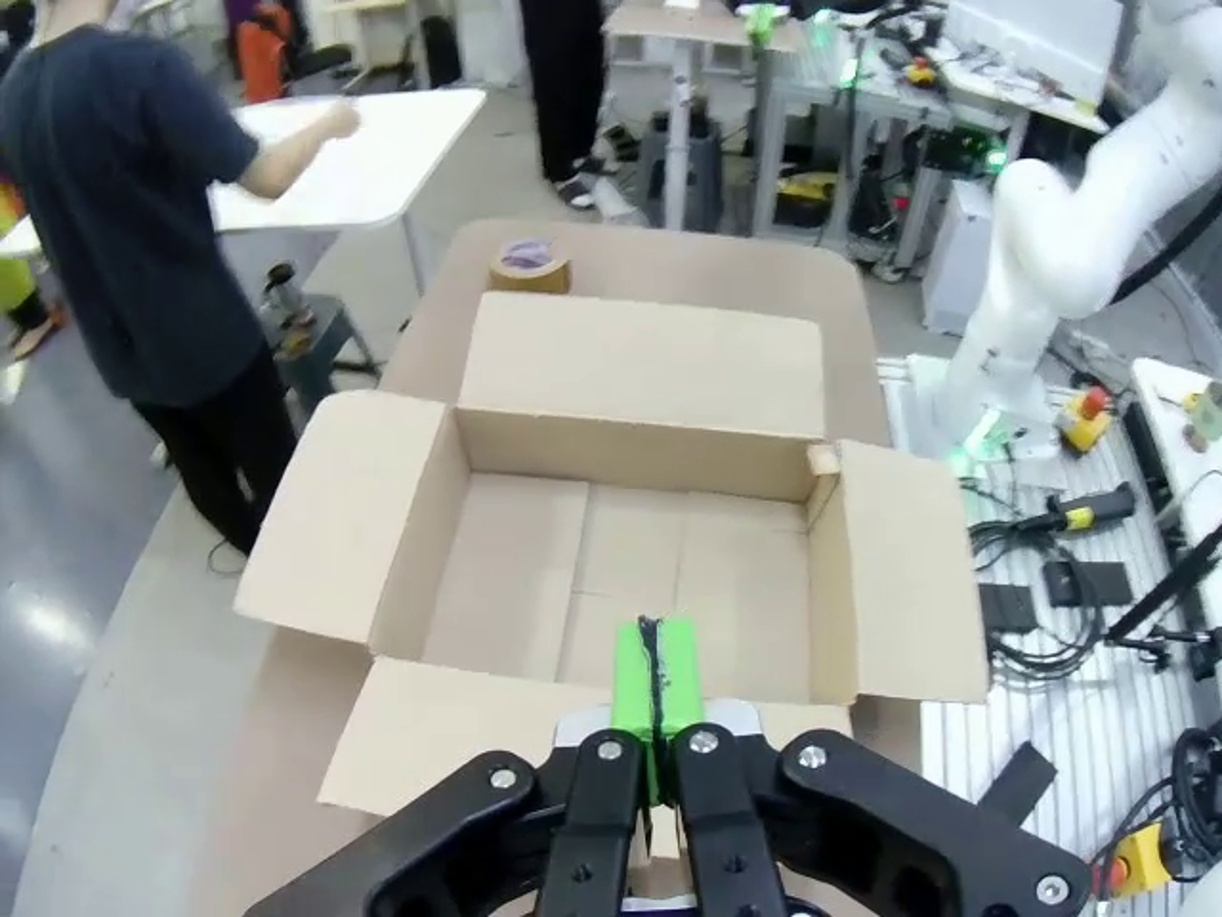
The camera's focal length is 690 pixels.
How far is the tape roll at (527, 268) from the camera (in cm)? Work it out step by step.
Physical size: about 10.0 cm
Opposite edges: (493, 263), (570, 268)
Apparent size = sqrt((570 - 493)^2 + (268 - 263)^2) = 77 px
Depth = focal length * physical size / apparent size = 690 * 10.0 / 77 = 89.6 cm
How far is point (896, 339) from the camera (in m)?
2.175
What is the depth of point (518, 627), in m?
0.598
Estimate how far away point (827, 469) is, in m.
0.578
